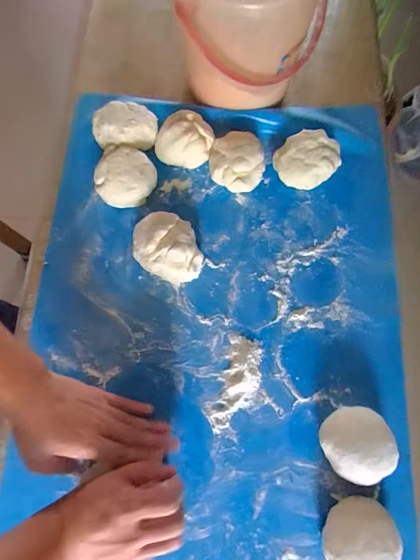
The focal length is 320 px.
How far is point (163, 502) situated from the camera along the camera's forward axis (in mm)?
309

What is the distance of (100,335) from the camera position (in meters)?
0.436

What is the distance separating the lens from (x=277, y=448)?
0.399m

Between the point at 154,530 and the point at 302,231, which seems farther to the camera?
the point at 302,231

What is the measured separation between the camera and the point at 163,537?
1.027ft

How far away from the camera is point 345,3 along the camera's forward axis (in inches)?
23.60

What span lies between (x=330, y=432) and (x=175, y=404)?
19.0 cm

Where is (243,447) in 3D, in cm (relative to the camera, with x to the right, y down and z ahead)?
(4.1, 20.7, 39.9)

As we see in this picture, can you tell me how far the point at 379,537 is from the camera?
13.19 inches

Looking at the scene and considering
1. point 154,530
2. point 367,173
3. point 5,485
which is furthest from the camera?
point 367,173

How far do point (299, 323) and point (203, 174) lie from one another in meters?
0.262

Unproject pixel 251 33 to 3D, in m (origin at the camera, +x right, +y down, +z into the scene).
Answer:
(0.049, -0.287, 0.376)

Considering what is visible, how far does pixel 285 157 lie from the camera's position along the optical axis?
1.530 ft

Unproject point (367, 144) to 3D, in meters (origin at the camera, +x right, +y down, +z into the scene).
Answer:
(0.242, -0.209, 0.496)

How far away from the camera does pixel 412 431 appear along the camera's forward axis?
1.021 m

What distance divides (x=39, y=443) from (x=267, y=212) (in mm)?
395

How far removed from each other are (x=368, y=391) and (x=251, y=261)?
0.226 m

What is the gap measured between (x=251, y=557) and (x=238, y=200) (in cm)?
45.1

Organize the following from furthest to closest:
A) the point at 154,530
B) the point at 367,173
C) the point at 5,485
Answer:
the point at 367,173
the point at 5,485
the point at 154,530

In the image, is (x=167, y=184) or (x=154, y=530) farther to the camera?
(x=167, y=184)

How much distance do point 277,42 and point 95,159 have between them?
29.4 cm

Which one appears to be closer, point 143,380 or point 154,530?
point 154,530

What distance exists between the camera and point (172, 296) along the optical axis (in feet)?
1.470
